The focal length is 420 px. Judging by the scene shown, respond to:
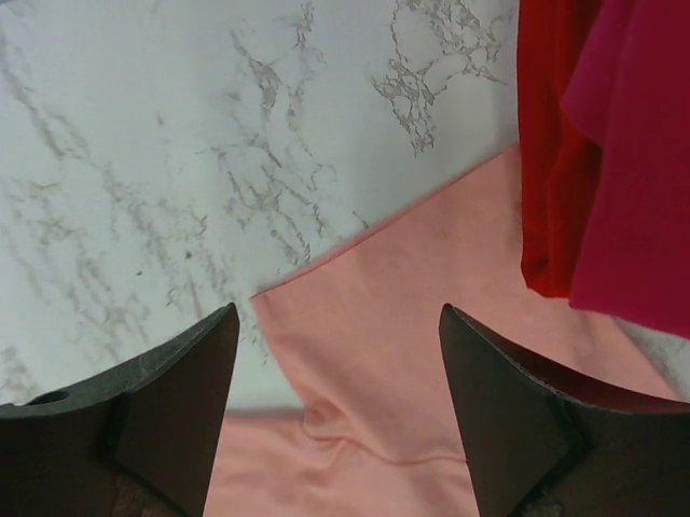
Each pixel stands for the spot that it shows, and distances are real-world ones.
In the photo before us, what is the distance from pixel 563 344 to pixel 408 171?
12.5 centimetres

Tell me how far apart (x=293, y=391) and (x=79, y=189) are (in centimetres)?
18.9

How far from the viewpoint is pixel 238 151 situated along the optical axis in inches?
9.69

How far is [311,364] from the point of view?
0.832 feet

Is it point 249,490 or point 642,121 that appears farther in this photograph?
point 249,490

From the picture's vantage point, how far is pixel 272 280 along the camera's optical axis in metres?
0.252

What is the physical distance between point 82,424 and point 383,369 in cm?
19.9

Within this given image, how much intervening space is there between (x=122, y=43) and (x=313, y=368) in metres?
0.227

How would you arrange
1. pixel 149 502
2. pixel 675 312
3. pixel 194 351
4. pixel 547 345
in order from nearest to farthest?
pixel 149 502 < pixel 194 351 < pixel 675 312 < pixel 547 345

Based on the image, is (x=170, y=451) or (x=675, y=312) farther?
(x=675, y=312)

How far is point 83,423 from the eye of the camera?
0.203ft

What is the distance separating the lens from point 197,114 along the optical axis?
0.248 m

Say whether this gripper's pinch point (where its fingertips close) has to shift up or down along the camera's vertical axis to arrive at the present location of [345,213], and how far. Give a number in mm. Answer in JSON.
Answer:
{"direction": "up", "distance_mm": 47}

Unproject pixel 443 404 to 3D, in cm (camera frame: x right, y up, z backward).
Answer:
(5.8, -8.3, -24.2)

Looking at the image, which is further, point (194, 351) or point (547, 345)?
point (547, 345)

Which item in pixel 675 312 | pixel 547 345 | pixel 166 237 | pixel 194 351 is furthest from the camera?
pixel 166 237

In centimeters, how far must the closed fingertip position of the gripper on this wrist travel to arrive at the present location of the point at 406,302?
9.7

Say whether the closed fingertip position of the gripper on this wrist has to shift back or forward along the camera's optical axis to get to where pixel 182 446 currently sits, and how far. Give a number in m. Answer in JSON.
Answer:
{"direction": "back", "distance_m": 0.051}

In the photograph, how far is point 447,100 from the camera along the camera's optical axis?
0.221 meters

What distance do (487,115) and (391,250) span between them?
87 millimetres

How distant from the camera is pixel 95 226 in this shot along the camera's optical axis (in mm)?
270

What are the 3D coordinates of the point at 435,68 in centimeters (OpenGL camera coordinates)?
(4.8, 10.1, -22.1)

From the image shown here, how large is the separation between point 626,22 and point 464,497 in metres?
0.244

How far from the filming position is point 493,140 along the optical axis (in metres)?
0.219

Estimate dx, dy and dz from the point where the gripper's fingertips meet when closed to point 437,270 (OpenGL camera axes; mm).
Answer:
(54, 15, -83)

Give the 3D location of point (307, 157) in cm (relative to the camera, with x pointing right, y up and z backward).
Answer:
(-2.0, 5.8, -23.9)

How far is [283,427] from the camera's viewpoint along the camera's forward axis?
0.262m
